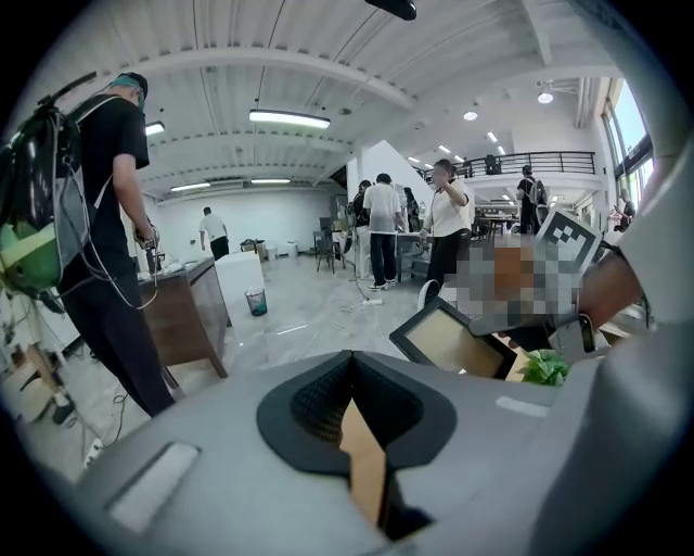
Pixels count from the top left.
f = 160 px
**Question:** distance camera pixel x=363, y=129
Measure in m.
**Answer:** 2.539 m

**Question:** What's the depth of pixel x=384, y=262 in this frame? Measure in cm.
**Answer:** 235.4 cm

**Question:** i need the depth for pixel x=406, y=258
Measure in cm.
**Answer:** 258.8 cm

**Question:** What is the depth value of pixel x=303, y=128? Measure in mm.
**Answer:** 2355 mm

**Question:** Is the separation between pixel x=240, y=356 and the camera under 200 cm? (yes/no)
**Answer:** Yes

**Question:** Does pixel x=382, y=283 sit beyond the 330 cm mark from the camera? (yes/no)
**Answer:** No

